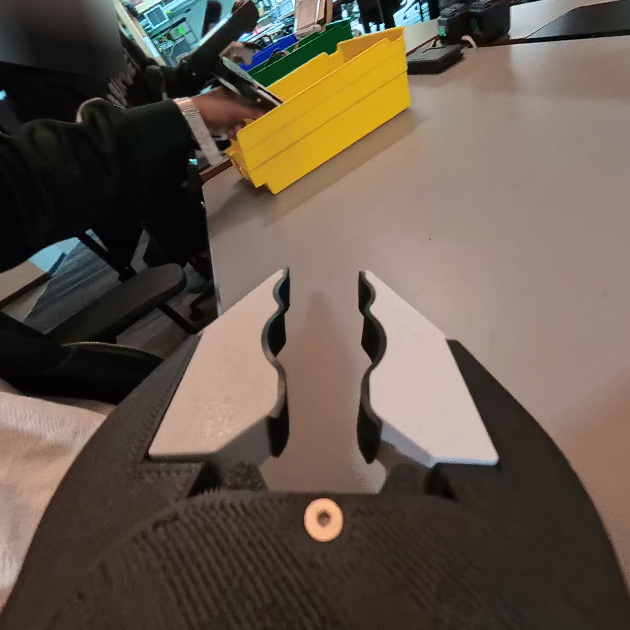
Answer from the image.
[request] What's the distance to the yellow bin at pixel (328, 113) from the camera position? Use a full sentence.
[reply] Along the camera's viewing axis, the yellow bin at pixel (328, 113) is 17.6 in out.
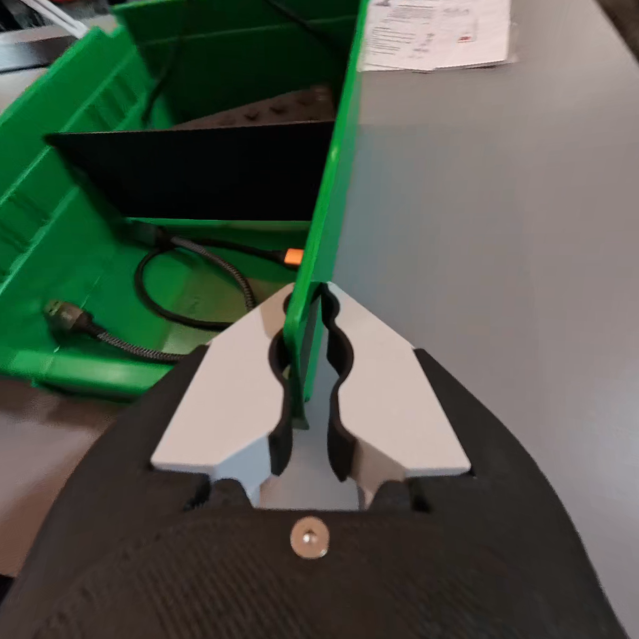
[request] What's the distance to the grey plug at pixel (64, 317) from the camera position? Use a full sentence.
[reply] Along the camera's viewing axis, the grey plug at pixel (64, 317) is 8.0 in out.
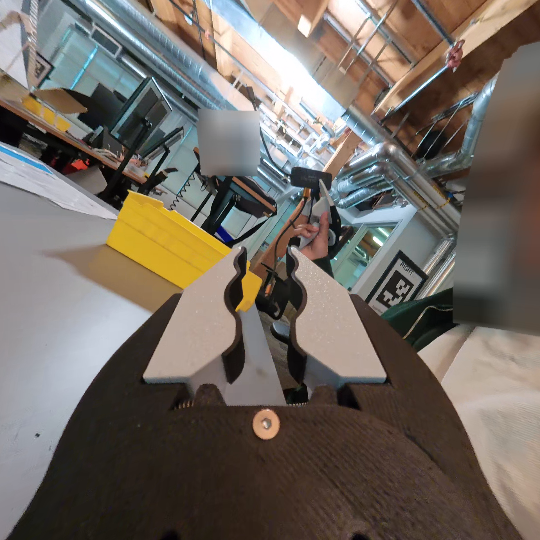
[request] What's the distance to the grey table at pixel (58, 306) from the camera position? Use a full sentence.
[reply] Along the camera's viewing axis, the grey table at pixel (58, 306) is 8.1 in out.
